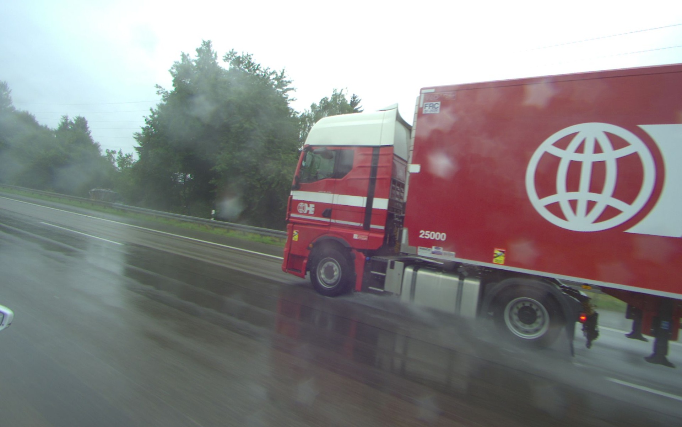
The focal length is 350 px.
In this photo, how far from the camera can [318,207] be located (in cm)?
718

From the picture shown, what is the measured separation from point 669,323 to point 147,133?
118 feet

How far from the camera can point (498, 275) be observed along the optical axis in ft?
23.8

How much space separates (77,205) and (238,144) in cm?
1423

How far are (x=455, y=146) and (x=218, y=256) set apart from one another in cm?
781

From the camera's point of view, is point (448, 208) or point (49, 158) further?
point (49, 158)

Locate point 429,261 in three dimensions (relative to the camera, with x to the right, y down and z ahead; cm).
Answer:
(180, 77, 729)

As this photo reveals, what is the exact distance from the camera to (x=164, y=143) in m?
30.3

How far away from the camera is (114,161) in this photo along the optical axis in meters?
77.7

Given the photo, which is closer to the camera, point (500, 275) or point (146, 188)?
point (500, 275)

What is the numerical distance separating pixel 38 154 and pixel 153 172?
2182cm

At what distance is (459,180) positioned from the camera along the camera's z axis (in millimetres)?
5875

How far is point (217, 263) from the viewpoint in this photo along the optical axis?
9.37 m

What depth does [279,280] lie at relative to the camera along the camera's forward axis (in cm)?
809

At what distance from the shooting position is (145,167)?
130ft

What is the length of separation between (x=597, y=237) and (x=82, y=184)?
194ft

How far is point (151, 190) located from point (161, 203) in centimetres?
266

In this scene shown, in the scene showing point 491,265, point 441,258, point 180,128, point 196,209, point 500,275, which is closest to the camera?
point 491,265

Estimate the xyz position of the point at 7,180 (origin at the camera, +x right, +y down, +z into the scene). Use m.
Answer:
(-47.04, -5.71, 49.16)

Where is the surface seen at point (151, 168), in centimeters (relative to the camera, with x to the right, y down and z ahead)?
(-2091, -575, 3836)

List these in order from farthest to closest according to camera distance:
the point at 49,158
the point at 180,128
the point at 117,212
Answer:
the point at 49,158 > the point at 180,128 > the point at 117,212

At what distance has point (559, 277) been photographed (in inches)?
197
